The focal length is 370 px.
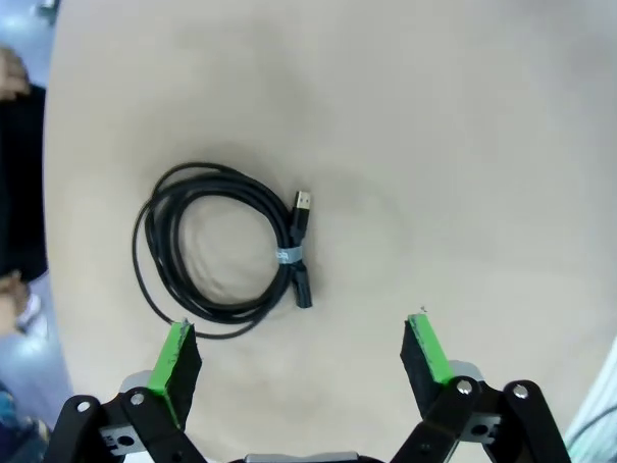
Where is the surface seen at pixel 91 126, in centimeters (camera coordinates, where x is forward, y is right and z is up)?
(30.0, -20.6, 10.0)

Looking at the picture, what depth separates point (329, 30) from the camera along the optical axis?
0.242 meters

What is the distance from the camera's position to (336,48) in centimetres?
24.5

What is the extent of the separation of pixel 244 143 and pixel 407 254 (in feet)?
0.492

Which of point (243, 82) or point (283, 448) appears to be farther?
point (283, 448)

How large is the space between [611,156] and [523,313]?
0.485 feet

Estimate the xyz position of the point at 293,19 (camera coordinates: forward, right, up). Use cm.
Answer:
(24.5, -1.1, 15.8)

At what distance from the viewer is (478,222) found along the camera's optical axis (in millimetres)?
254

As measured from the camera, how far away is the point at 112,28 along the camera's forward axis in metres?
0.272

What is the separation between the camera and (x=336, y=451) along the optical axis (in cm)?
33.2

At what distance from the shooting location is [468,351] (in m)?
0.279

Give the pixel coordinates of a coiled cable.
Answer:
(225, 243)

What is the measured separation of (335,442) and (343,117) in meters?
0.302

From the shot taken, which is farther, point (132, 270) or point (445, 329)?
point (132, 270)

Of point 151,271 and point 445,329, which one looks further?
point 151,271

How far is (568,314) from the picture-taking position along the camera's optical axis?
25.3 cm

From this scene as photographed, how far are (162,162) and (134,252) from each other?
8.5 centimetres

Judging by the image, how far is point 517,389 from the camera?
8.9cm
